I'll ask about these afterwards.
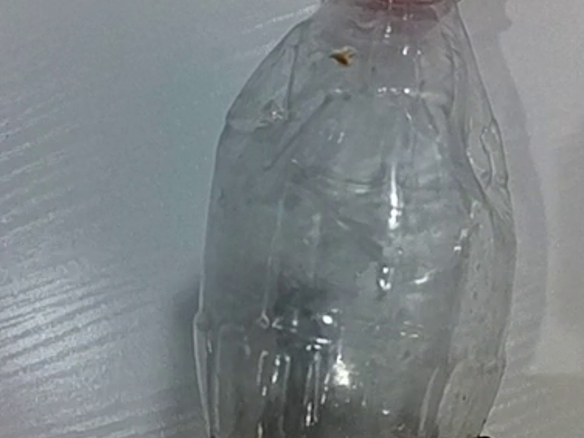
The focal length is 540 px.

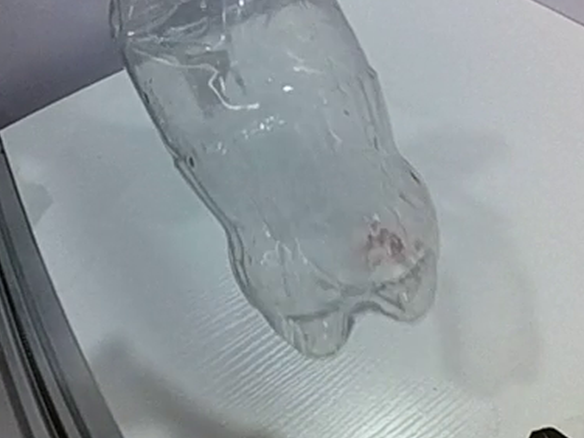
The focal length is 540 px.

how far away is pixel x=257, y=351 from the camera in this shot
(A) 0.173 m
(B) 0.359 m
(B) 0.359 m
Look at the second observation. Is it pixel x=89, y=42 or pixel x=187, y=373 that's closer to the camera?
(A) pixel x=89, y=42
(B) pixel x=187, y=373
(B) pixel x=187, y=373
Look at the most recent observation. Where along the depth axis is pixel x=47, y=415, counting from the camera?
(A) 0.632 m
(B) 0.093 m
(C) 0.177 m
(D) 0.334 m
(D) 0.334 m
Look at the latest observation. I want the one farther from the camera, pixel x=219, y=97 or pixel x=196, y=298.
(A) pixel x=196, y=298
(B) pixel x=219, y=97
(A) pixel x=196, y=298
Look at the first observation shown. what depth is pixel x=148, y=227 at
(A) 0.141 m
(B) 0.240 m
(A) 0.141 m
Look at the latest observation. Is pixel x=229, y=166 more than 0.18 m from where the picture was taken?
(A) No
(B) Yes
(A) No
